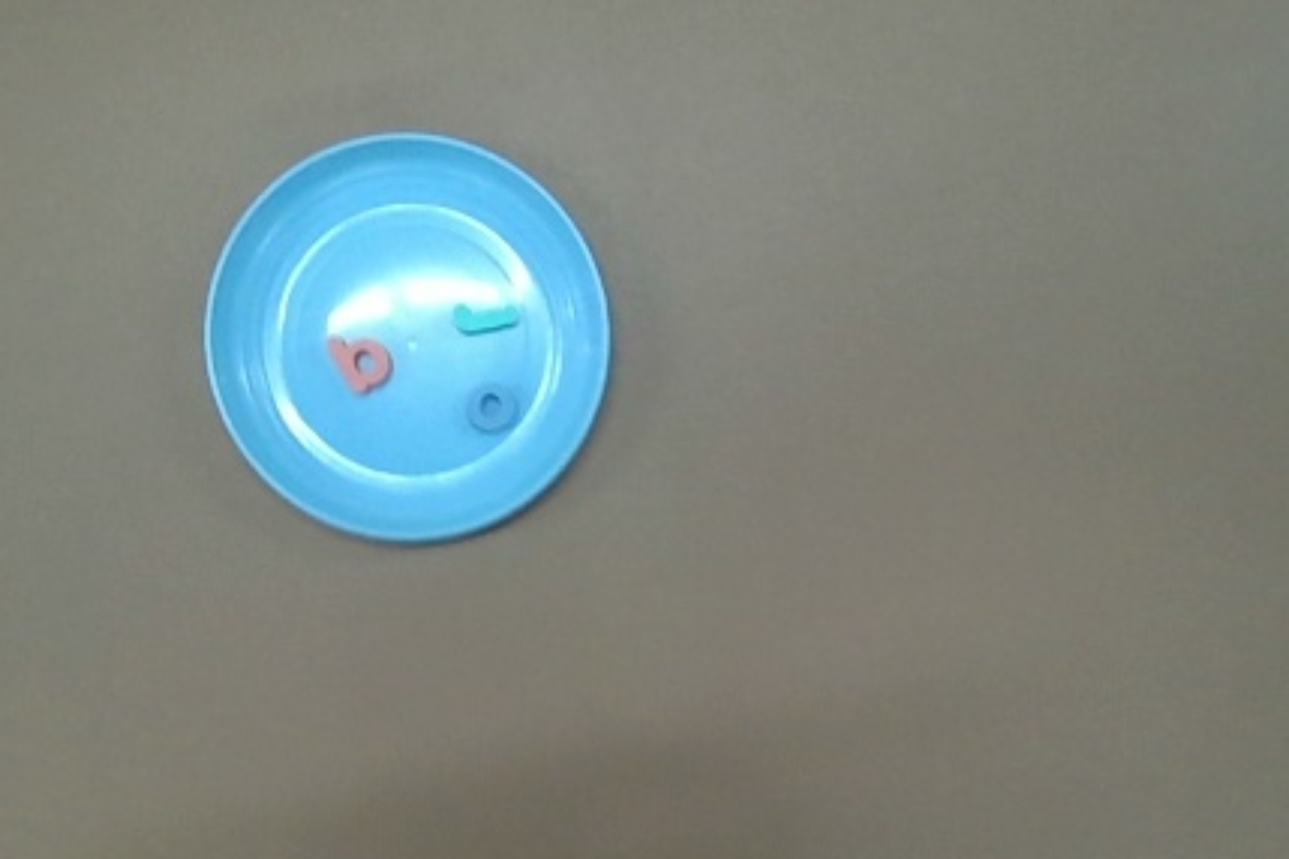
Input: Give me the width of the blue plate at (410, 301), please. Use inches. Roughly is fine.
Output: 8
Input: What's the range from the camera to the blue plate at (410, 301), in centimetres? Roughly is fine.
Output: 59
